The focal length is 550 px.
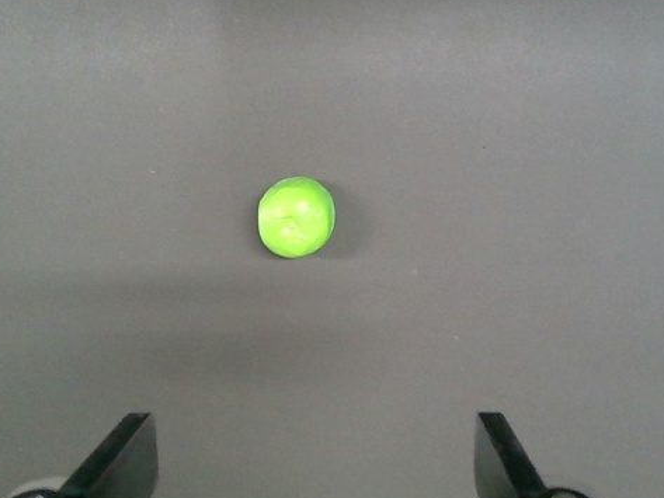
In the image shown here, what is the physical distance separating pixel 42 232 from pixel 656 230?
0.65 m

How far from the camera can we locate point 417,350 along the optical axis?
1.955ft

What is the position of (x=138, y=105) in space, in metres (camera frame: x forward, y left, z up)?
(0.545, 0.195, 0.144)

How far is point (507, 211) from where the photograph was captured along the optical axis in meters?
0.56

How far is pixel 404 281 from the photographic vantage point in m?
0.58

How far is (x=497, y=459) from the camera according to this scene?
124 millimetres

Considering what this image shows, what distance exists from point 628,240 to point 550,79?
0.19 m

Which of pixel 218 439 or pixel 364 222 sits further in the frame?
pixel 218 439

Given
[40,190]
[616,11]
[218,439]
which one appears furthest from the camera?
[218,439]

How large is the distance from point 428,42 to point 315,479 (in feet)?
1.63

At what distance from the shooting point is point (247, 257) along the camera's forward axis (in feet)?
1.90

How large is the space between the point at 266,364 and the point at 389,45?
1.180 feet

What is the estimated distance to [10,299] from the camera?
1.963 feet

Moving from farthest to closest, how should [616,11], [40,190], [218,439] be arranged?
[218,439] > [40,190] > [616,11]

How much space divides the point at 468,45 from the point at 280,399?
16.69 inches

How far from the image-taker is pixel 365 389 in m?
0.61

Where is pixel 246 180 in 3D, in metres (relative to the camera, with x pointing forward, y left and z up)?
(0.559, 0.088, 0.071)

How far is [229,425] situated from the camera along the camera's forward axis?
2.048 feet

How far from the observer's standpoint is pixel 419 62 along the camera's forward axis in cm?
52.7

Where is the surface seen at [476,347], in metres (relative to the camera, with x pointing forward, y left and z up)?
(0.593, -0.158, -0.107)

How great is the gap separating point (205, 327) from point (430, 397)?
26.1 centimetres

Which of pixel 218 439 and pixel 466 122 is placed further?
pixel 218 439
